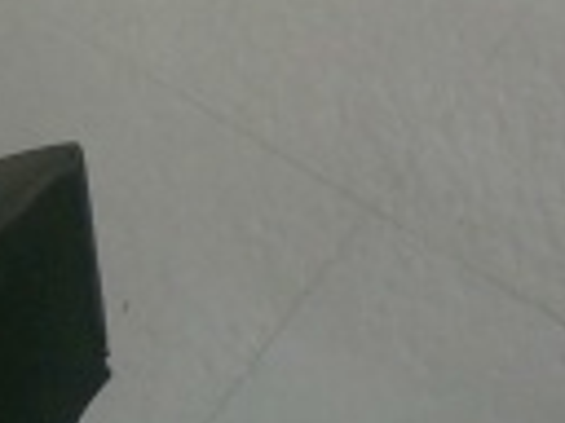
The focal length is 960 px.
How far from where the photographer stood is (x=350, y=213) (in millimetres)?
206

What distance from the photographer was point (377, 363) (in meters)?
0.19

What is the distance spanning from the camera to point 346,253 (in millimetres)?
202

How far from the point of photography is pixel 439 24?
221mm

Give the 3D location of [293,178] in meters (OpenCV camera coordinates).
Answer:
(0.003, -0.007, 0.215)

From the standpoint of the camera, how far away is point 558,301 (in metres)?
0.18

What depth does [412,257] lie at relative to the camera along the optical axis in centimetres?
19.7

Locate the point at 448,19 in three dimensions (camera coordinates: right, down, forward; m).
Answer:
(0.039, -0.045, 0.221)

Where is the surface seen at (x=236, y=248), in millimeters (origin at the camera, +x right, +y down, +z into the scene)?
(-9, 8, 212)

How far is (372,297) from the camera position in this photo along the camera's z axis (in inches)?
7.71

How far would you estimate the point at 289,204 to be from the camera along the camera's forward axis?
212mm

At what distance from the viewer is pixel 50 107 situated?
0.810 feet
